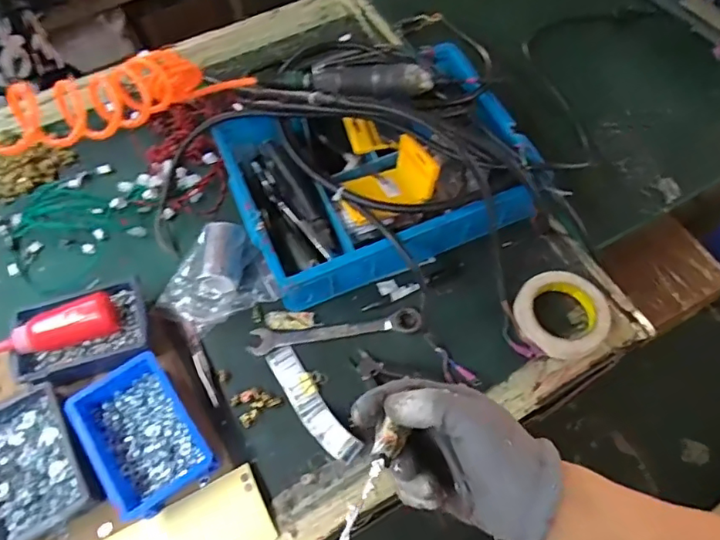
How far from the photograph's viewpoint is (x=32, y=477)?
0.55 meters

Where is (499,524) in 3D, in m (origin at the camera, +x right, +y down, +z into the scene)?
(0.085, 0.155, 0.318)

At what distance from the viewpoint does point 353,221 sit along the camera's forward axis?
670mm

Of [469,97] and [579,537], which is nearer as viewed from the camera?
[579,537]

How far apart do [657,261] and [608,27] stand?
0.48m

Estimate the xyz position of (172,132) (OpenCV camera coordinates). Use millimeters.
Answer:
(-268, -197, 765)

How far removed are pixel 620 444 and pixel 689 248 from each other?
20.93 inches

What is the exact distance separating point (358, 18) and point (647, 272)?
75.9 cm

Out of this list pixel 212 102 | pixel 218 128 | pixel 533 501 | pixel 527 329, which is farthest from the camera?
pixel 212 102

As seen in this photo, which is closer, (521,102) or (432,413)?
(432,413)

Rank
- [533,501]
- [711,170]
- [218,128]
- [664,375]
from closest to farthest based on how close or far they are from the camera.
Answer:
1. [533,501]
2. [218,128]
3. [711,170]
4. [664,375]

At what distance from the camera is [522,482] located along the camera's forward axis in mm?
306

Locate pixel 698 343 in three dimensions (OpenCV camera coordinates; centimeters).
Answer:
(99.2, 21.6, 151.7)

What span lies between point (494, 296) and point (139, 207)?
48.7cm

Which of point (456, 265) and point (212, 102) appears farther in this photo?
point (212, 102)

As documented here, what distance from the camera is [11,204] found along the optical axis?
29.18 inches

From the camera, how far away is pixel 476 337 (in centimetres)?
65.7

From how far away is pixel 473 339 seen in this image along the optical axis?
65.6cm

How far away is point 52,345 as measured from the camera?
22.91 inches

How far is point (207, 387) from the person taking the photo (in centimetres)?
61.8

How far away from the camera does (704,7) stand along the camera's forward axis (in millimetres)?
911

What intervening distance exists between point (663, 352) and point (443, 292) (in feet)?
4.02

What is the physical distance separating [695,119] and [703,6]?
0.19 m
